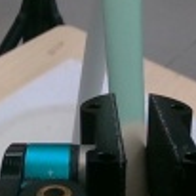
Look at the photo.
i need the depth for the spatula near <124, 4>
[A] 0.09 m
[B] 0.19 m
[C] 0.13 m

C

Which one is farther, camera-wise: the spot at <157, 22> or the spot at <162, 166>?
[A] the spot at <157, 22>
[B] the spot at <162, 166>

A

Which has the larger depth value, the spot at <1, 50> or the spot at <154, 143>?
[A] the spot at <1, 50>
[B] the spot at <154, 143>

A

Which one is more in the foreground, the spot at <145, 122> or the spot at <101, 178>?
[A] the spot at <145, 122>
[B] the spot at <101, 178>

B

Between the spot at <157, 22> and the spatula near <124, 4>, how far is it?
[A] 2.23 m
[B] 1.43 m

A

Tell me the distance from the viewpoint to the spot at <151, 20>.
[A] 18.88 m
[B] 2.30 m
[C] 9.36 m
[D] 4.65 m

B

